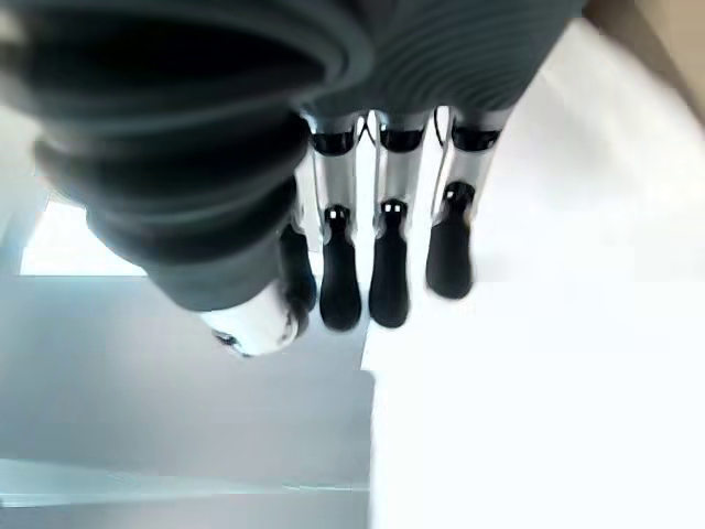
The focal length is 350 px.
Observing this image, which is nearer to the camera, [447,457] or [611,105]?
[611,105]

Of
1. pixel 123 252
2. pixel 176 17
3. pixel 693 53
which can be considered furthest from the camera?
pixel 693 53

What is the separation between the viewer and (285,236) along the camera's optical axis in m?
0.11

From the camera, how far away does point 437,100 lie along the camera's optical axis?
0.08 meters

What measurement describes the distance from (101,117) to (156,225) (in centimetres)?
1.8

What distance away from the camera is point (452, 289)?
0.12 m

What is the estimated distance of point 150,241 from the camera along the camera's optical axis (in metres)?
0.06

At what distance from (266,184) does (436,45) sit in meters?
0.04

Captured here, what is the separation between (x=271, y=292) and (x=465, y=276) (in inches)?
2.84

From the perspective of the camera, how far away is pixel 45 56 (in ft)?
0.14

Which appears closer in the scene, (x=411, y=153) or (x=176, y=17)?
(x=176, y=17)

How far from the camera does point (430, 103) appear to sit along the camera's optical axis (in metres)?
0.08

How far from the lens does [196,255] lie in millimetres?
65

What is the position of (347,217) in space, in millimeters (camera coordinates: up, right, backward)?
(26, 5, -141)

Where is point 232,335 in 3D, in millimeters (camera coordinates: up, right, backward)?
(-15, -29, -97)

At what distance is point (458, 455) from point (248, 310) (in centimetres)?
54.1

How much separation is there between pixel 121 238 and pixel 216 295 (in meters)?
0.02

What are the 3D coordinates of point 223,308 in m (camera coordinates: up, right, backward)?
(-0.006, -0.027, -0.084)

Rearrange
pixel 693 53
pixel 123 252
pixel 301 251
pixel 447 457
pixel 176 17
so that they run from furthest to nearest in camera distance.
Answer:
pixel 447 457, pixel 693 53, pixel 301 251, pixel 123 252, pixel 176 17

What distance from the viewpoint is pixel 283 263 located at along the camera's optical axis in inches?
4.32

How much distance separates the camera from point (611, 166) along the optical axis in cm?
37.9

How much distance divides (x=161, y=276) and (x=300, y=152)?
0.118 feet
